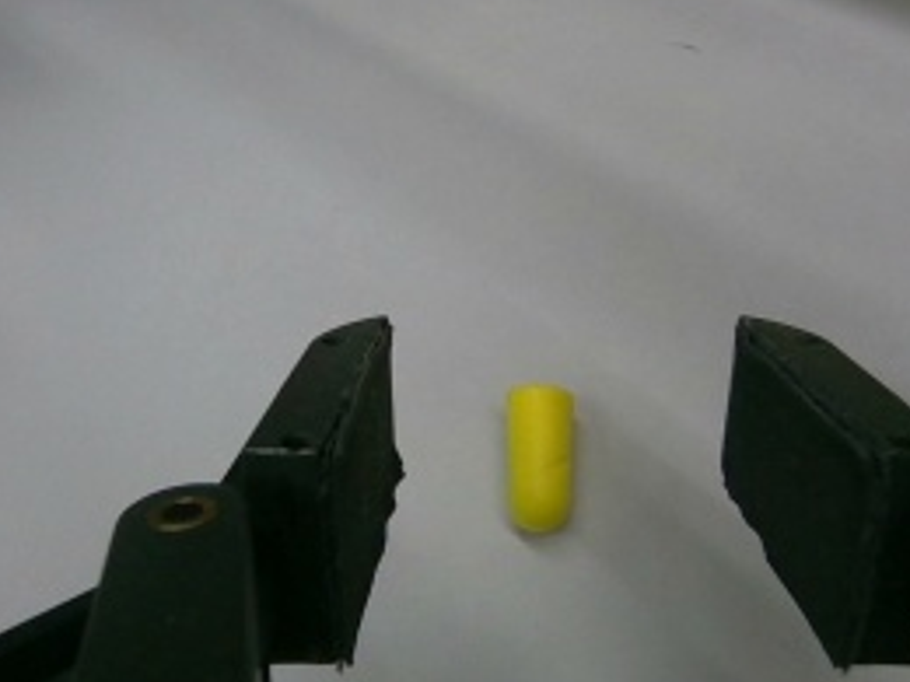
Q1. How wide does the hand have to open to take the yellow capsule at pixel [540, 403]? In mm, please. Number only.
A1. 11

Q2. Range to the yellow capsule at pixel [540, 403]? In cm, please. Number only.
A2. 13.5

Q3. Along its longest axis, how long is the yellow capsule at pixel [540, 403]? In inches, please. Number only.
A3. 1.0

